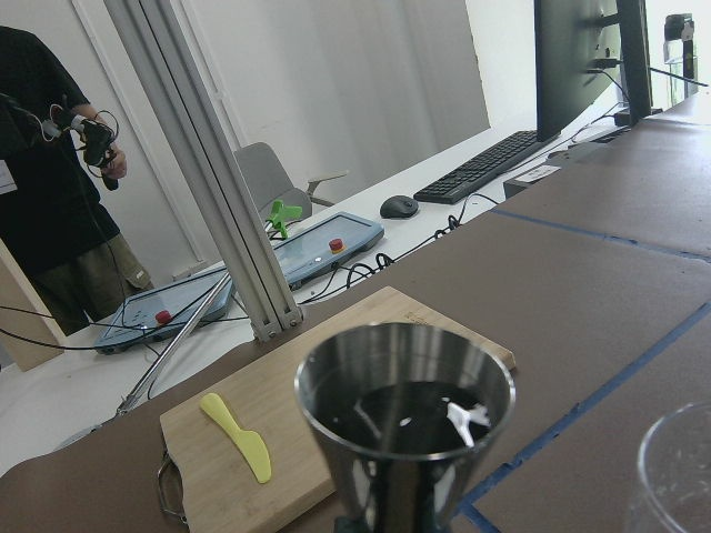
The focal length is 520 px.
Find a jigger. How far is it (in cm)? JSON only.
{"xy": [379, 385], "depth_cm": 20.9}
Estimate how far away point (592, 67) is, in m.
1.073
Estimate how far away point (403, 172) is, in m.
1.552
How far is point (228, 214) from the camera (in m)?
0.630
